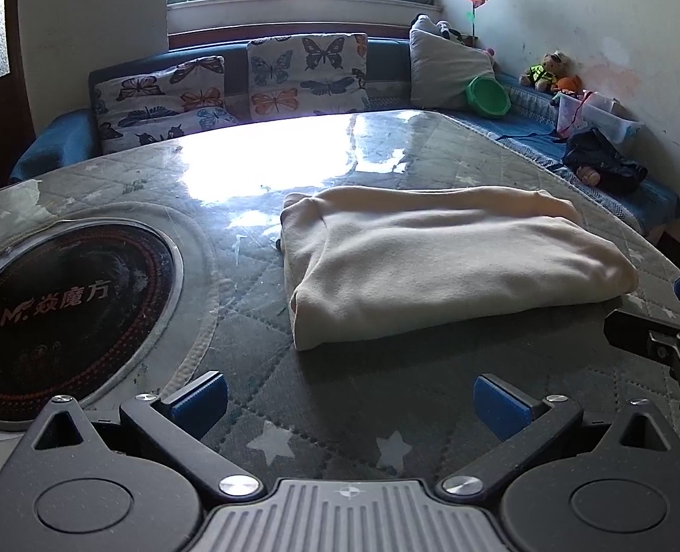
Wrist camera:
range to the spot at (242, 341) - 0.229 m
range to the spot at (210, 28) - 1.960 m
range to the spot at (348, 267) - 0.236 m
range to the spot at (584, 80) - 1.639 m
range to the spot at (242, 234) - 0.322 m
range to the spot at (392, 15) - 2.380 m
